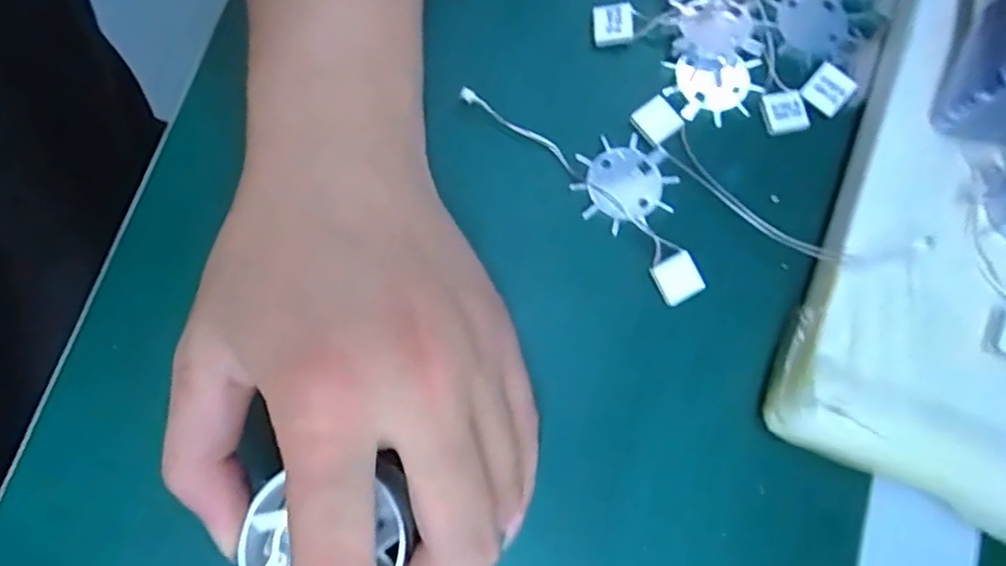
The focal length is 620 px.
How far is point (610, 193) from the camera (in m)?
0.24
